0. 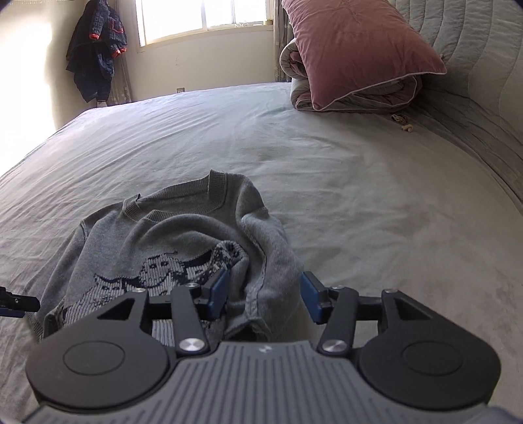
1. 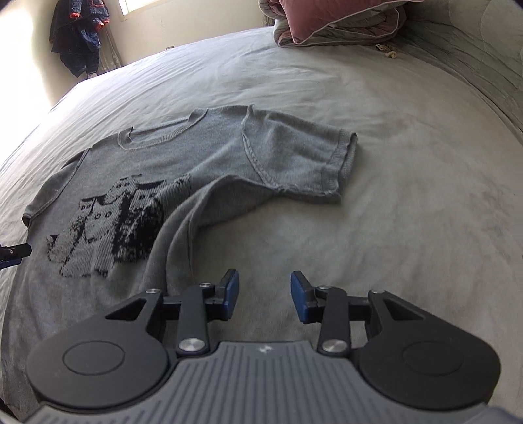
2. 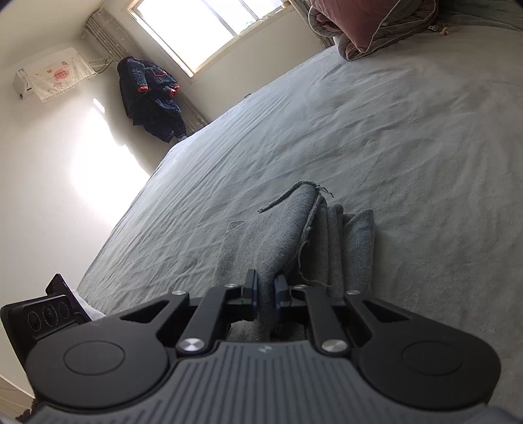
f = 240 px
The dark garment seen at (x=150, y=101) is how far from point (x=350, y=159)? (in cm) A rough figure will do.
248 centimetres.

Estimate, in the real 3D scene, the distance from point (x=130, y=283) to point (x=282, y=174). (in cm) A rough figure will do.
46 centimetres.

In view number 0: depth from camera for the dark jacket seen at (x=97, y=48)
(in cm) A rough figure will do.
144 centimetres.

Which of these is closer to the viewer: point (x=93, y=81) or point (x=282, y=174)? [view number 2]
Point (x=282, y=174).

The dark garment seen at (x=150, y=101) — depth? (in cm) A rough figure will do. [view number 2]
212 centimetres.

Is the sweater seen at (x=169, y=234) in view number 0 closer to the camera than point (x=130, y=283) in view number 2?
Yes.

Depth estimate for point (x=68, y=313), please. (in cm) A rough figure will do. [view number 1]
19 centimetres.

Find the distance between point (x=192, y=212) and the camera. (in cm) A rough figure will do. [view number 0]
36 centimetres.

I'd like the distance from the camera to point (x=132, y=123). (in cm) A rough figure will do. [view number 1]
46 centimetres.

